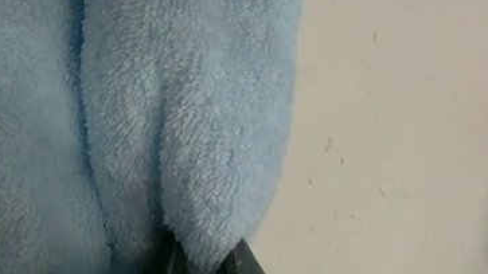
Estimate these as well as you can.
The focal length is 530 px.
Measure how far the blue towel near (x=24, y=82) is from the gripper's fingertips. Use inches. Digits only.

2.6

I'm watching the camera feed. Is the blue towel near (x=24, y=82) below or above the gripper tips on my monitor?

above

